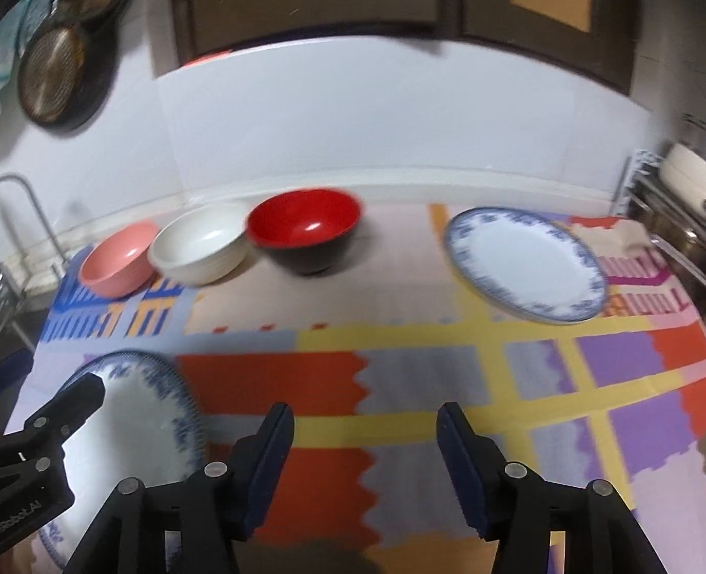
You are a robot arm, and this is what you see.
the spot at [404, 263] camera distance: 13.5 inches
distance the spot at [149, 310] to the spot at [567, 118]: 24.0 inches
the spot at [149, 310] depth: 12.2 inches
the spot at [280, 259] depth estimate: 11.4 inches
the spot at [560, 84] depth (from camera): 12.0 inches
